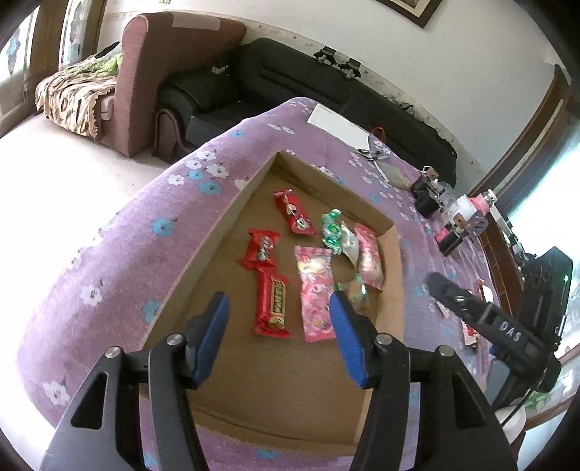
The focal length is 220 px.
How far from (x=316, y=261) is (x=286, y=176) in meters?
0.137

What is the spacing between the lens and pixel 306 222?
25.3 centimetres

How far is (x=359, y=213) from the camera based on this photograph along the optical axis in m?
0.304

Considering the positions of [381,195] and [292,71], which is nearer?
[381,195]

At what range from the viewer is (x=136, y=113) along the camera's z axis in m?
0.901

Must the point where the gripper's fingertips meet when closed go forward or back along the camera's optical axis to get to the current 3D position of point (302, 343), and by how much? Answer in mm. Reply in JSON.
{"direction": "forward", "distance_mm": 50}

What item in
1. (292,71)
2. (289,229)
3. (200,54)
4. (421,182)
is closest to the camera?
(289,229)

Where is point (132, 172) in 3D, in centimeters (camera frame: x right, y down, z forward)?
(-86.2, -38.5, 107.7)

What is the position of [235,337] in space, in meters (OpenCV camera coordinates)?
(-0.034, 0.079, 0.163)

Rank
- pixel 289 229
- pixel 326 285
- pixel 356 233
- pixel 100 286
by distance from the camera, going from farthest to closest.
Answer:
pixel 356 233 → pixel 289 229 → pixel 326 285 → pixel 100 286

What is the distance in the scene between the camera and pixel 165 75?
0.862 metres

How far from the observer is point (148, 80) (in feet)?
2.610

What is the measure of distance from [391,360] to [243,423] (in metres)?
0.131

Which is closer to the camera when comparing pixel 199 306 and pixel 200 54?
pixel 199 306

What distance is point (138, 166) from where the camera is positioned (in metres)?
1.121

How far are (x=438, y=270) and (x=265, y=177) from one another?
370 millimetres

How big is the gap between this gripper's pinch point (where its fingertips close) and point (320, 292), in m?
0.078

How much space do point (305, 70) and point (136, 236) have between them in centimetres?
151.0

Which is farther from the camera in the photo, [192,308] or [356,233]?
[356,233]

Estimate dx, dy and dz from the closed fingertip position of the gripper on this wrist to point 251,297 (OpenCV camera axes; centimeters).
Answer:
(-2.4, 1.7, 5.8)

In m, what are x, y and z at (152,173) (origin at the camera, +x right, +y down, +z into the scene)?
(-0.753, -0.386, 1.140)

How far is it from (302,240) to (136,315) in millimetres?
184

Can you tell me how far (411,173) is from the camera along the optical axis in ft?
1.949

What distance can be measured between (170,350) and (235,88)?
153.4cm

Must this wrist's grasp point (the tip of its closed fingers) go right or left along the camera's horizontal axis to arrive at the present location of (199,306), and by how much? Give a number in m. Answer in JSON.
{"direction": "left", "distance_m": 0.064}

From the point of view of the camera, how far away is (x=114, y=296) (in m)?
0.133

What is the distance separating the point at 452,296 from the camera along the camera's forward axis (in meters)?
0.124
